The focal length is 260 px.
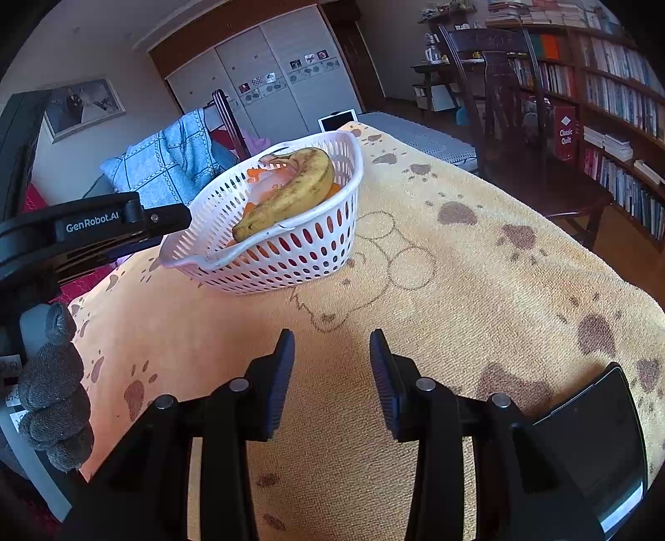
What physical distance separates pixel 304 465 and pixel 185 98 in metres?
4.15

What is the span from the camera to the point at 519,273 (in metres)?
0.13

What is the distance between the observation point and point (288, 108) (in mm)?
3014

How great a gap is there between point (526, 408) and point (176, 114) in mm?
4066

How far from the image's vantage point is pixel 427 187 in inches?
8.41

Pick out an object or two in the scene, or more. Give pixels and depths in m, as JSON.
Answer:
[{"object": "wooden chair", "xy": [520, 108], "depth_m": 0.608}]

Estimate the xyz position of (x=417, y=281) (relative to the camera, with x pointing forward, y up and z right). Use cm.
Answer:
(16.3, -0.6, 5.9)

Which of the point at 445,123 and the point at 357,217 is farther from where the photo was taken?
the point at 445,123

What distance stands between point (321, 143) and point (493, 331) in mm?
223

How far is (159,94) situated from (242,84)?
1.19 metres

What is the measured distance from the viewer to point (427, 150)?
1.06m

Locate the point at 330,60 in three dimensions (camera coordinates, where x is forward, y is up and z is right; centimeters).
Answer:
(261.4, 292.3, 1.5)

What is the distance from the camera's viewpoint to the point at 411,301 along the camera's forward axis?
0.15m

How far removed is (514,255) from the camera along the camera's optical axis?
0.450 ft

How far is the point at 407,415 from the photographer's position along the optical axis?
6.9 cm

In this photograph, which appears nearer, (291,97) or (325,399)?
(325,399)

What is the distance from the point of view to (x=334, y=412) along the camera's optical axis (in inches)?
4.85

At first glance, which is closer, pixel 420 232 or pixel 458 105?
pixel 420 232
